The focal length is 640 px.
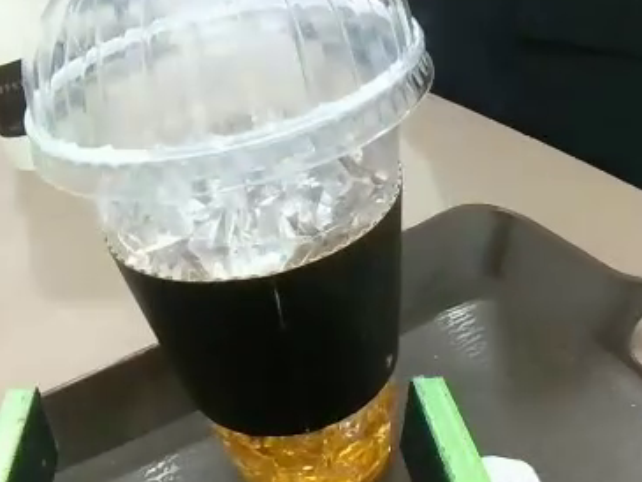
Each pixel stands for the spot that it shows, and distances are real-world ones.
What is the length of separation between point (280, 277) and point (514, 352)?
0.154 metres

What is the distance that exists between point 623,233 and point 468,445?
23.3cm

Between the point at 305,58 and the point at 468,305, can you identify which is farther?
the point at 468,305

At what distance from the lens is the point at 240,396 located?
159 millimetres

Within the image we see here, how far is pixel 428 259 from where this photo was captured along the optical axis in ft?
0.946

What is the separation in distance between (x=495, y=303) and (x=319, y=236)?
169mm

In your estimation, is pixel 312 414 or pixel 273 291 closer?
pixel 273 291

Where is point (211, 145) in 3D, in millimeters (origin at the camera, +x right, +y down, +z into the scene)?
(-19, -16, 107)

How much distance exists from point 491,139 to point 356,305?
0.954 ft

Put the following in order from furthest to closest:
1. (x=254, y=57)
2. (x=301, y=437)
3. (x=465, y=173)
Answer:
(x=465, y=173) > (x=301, y=437) > (x=254, y=57)

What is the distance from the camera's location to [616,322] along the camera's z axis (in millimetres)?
240

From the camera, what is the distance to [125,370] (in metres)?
0.239

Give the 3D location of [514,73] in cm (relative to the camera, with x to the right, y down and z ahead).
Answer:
(14.8, -12.6, 45.9)

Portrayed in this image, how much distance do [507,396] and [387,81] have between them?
0.530 feet

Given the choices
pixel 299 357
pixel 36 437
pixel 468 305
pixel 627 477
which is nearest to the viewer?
pixel 36 437

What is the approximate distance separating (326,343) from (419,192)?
0.231 m

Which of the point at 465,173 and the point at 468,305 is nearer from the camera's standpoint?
the point at 468,305

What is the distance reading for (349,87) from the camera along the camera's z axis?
0.110 meters

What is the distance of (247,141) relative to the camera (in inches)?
4.20

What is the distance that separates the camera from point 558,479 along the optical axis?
0.201m

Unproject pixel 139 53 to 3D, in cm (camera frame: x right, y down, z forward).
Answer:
(-3.3, -3.4, 10.9)

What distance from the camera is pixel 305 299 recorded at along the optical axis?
0.137 metres

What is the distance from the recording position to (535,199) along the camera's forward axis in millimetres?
343
